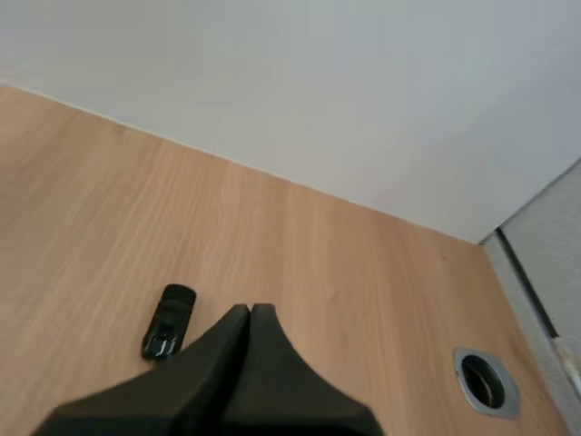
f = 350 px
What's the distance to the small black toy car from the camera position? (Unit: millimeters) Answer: 268 millimetres.
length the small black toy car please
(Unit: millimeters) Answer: 62 millimetres.
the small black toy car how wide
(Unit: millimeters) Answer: 28 millimetres.
